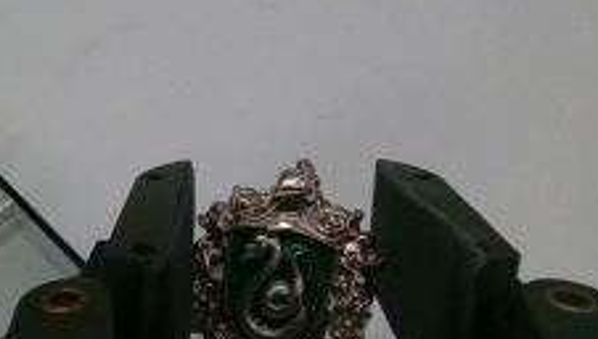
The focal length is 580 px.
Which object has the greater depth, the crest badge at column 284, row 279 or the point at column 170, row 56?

The point at column 170, row 56

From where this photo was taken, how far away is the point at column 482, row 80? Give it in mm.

About 225 mm

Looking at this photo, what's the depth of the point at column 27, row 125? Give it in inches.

About 8.2 in

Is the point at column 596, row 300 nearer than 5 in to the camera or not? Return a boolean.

True

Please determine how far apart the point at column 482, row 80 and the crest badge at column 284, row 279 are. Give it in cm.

About 16.1 cm

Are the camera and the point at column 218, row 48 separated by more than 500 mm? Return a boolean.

False

